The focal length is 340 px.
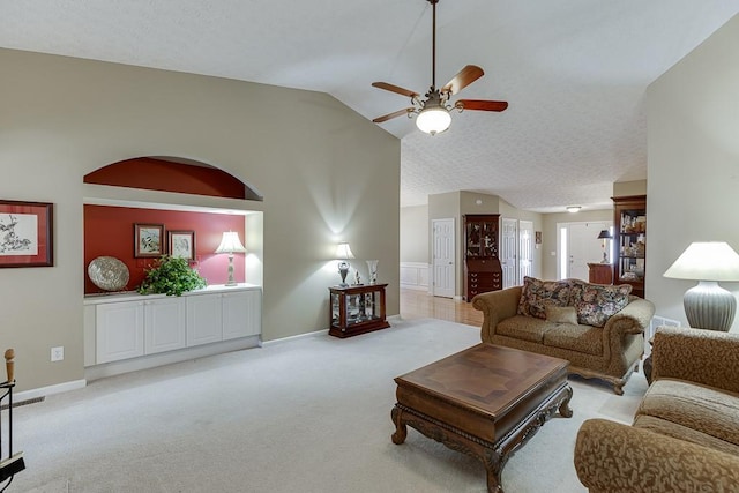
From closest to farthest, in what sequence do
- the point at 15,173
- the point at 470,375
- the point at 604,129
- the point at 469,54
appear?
the point at 470,375, the point at 15,173, the point at 469,54, the point at 604,129

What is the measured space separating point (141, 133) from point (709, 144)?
547 cm

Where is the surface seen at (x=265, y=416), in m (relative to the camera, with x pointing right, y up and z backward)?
(-0.82, -1.34, -2.66)

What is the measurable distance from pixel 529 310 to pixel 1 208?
524 centimetres

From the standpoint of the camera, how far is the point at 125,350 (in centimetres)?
350

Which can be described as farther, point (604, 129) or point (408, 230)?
point (408, 230)

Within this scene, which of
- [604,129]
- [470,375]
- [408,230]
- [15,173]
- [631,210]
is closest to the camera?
[470,375]

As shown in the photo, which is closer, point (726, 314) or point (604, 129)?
point (726, 314)

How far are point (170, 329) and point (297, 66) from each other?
3.33m

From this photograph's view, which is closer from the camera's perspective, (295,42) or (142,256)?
(295,42)

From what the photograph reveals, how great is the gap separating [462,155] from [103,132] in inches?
206

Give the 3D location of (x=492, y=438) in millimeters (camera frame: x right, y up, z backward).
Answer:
(653, -1018, -1793)

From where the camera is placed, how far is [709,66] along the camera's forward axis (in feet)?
10.00

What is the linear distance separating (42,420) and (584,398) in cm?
440

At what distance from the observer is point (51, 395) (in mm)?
3045

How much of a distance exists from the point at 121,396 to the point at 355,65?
4.18 meters

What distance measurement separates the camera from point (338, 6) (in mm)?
2881

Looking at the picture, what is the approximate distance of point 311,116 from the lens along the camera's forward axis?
4.86 meters

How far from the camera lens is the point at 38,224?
302 cm

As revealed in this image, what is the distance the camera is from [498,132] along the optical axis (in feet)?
17.4

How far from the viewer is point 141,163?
386 centimetres

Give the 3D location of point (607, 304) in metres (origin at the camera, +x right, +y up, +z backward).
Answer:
(2.40, -0.58, -3.39)

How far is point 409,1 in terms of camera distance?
9.67 feet
